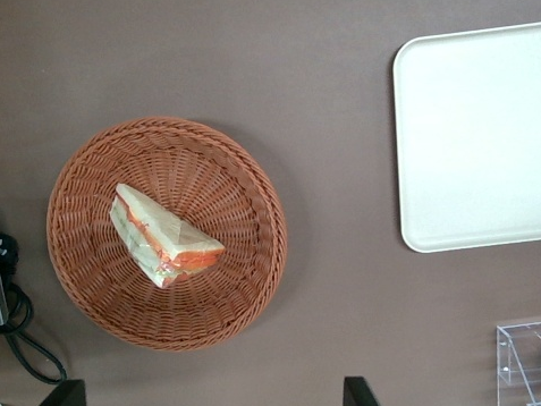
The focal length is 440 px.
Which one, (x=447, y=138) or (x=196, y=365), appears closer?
(x=447, y=138)

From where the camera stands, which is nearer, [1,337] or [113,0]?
[113,0]

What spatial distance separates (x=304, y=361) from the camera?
618 millimetres

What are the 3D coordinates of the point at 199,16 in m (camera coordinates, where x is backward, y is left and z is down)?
(-0.537, 0.085, -0.220)

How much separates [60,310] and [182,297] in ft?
0.58

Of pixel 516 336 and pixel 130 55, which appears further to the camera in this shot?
pixel 516 336

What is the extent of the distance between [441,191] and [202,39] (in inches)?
13.88

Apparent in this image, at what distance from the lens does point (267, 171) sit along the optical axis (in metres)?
0.57

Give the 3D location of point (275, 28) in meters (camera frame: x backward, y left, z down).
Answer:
(-0.538, -0.005, -0.206)

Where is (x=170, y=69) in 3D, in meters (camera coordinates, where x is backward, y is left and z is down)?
(-0.549, 0.121, -0.161)

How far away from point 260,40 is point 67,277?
0.37 metres

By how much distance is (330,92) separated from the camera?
0.55 m

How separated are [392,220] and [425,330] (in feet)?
0.55

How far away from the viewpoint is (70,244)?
0.55 m

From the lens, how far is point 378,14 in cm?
53.3

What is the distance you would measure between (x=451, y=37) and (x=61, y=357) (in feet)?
2.21

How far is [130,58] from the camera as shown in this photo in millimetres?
547

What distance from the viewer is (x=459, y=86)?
0.54m

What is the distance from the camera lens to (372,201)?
1.883 feet

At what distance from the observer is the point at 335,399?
627 millimetres

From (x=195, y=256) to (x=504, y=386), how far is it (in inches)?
19.30
